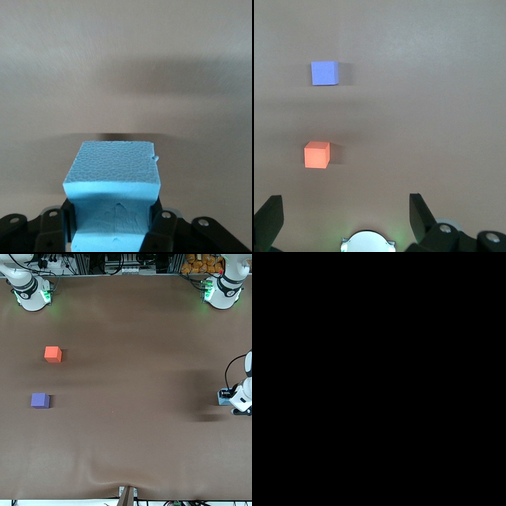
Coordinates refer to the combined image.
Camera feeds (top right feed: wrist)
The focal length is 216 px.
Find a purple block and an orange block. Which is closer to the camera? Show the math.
Purple block: at (324, 72), depth: about 55.8 cm
Orange block: at (316, 154), depth: about 61.6 cm
Compare the depths: 55.8 < 61.6
Answer: purple block
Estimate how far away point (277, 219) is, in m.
0.141
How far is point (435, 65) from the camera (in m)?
0.587
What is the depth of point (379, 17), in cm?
56.8
